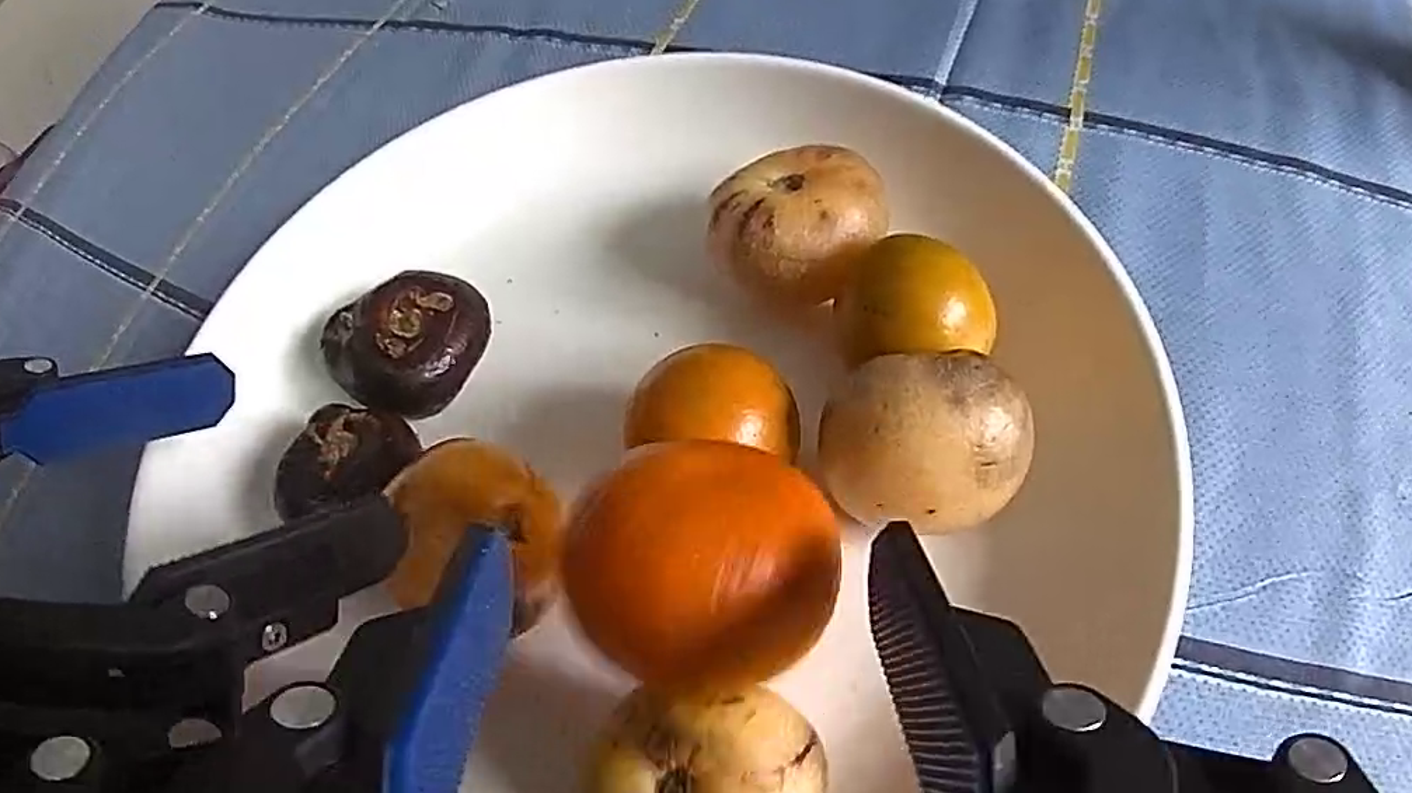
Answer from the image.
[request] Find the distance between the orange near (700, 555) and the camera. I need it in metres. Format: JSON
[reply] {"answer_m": 0.130}
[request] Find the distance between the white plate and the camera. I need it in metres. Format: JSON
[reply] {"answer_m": 0.259}
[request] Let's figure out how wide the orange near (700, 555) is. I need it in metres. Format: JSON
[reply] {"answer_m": 0.045}
